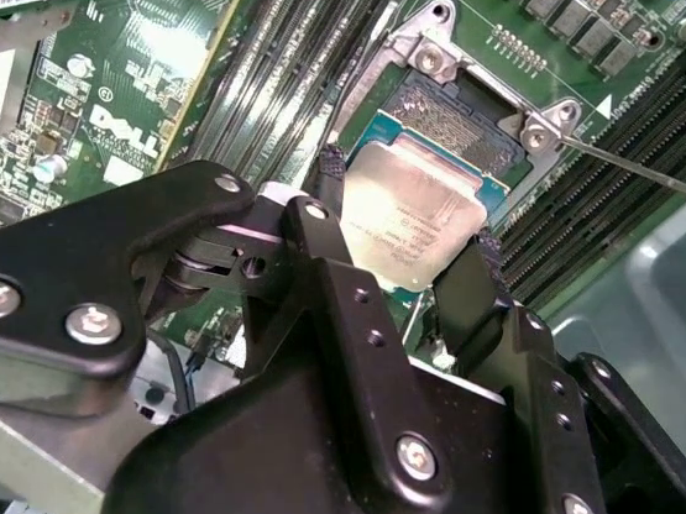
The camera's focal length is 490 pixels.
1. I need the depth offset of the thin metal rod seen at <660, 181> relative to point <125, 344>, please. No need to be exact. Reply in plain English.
The thin metal rod seen at <660, 181> sits 6 cm further back.
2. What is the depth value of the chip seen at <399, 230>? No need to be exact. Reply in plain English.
Close to 15 cm.
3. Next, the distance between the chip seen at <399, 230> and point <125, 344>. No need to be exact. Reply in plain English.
Roughly 10 cm.
